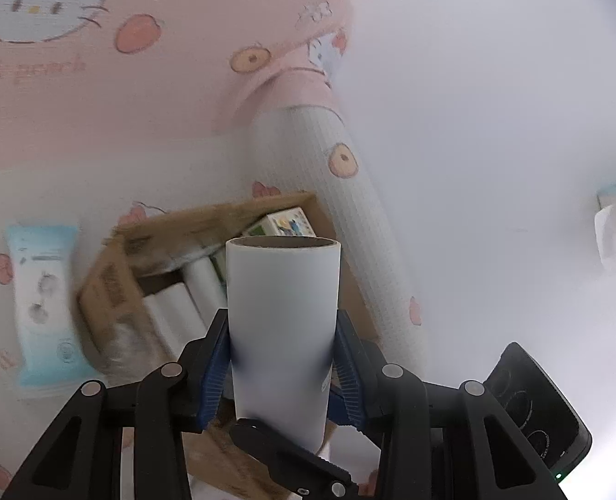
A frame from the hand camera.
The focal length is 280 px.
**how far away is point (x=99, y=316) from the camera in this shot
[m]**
0.198m.

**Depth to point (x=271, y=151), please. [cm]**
46.1cm.

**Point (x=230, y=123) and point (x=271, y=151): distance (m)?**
0.111m.

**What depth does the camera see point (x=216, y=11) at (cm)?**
29.9cm.

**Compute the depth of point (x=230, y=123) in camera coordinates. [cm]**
48.3cm.

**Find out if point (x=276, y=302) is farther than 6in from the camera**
Nope.

